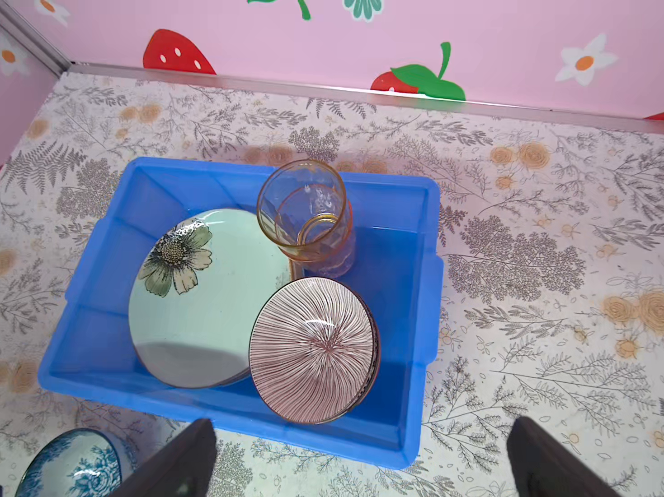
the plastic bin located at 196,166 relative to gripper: left by 7.3 in, up by 0.9 in, forward by 11.8 in
